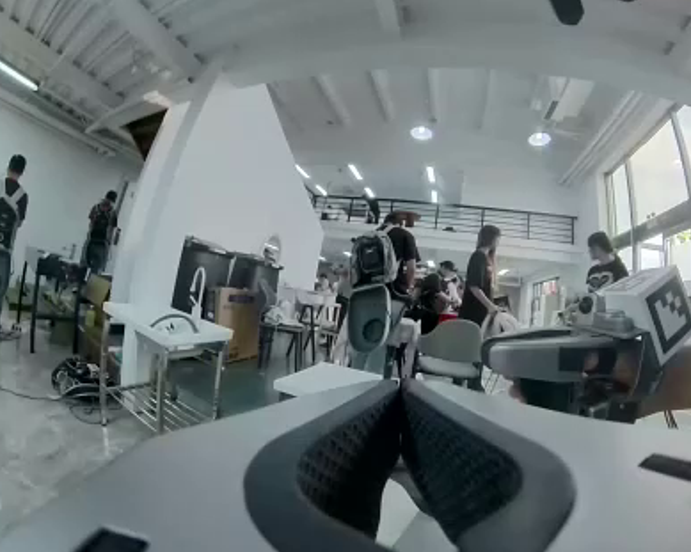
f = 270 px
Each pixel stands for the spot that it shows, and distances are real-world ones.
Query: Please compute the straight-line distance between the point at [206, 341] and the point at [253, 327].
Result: 1.48m.
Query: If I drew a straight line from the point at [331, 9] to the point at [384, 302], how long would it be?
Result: 2.19m.
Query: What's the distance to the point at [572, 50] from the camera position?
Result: 0.96m.
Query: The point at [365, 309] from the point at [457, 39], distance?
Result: 1.96m.
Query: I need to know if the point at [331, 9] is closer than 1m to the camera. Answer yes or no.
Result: No.
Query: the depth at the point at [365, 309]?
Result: 1.86m.
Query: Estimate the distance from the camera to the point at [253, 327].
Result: 3.06m.
